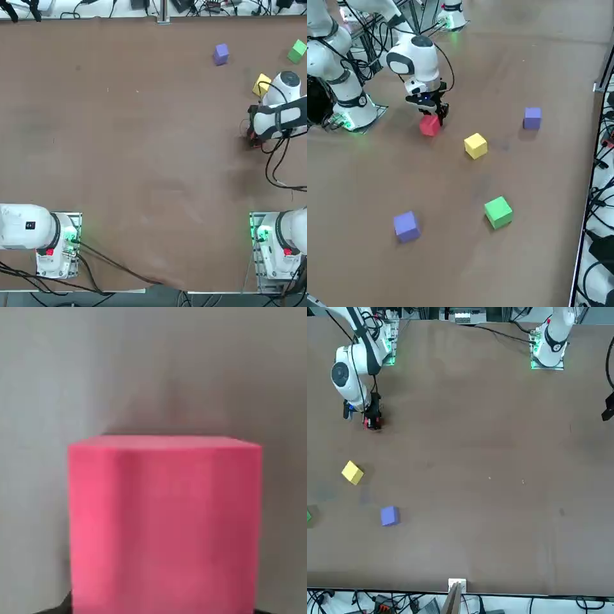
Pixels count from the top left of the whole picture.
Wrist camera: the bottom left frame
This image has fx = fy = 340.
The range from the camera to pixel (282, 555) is 17.1 centimetres.
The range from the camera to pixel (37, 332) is 16.0 centimetres.
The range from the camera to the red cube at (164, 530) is 10.2 centimetres.
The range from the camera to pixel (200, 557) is 10.2 centimetres.
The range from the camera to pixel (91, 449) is 10.1 centimetres.
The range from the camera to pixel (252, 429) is 16.5 centimetres.
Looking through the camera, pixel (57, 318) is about 15.9 centimetres away.
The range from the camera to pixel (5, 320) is 16.0 centimetres.
